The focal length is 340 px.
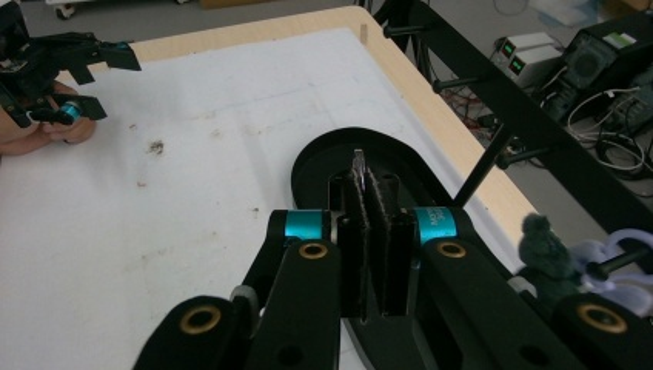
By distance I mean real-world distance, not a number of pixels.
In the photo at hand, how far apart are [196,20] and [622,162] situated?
198.0 cm

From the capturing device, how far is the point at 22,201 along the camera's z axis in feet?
1.182

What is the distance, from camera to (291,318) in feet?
0.174

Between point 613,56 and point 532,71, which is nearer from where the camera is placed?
point 613,56

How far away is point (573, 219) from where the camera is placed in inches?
45.05

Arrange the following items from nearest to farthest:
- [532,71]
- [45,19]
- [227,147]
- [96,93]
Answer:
[227,147] < [96,93] < [532,71] < [45,19]

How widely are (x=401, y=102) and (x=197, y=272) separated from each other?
13.45 inches

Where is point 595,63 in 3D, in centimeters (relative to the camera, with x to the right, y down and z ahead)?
(95.2, -42.9, 117.0)

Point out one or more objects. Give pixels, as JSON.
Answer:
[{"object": "toy", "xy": [545, 245]}]

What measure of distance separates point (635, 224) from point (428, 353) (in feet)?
0.525

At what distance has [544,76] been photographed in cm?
142.9

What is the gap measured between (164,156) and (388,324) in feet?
1.035

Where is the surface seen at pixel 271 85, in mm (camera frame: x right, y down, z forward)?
(-77, -144, 482)

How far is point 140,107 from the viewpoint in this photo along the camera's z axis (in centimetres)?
44.7

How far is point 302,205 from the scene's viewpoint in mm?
367

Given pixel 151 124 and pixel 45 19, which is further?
pixel 45 19

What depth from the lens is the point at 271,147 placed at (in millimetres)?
417

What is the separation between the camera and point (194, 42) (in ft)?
1.817
